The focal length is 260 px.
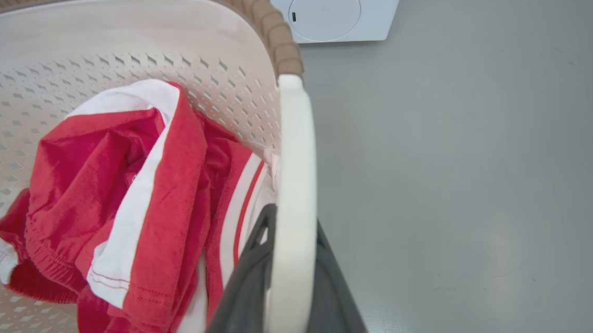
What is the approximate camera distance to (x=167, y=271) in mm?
132

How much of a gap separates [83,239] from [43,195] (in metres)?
0.042

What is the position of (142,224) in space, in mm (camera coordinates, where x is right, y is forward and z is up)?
(-85, 135, -32)

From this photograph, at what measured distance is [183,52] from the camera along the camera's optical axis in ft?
0.516

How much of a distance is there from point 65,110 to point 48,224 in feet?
0.327

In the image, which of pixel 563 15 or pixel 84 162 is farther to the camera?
pixel 563 15

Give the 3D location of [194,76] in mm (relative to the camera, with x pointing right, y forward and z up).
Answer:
(-67, 170, 59)

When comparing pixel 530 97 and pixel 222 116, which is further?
pixel 530 97

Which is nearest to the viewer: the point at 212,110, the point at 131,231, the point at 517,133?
the point at 131,231

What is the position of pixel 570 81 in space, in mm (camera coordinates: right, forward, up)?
(432, 416, 134)

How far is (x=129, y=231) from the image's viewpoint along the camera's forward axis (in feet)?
0.438

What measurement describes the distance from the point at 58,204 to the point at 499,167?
0.517m

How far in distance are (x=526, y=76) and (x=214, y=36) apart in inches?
20.12

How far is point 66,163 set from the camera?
17.0 cm

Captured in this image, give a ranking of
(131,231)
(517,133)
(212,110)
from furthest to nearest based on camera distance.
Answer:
(517,133), (212,110), (131,231)

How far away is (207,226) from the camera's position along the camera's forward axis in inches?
6.21

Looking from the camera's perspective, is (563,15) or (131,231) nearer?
(131,231)

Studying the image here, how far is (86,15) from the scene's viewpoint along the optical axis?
142 millimetres

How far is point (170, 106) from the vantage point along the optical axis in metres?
0.166

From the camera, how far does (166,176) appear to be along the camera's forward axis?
148 mm

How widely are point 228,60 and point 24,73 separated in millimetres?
158

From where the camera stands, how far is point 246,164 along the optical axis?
18.2 centimetres
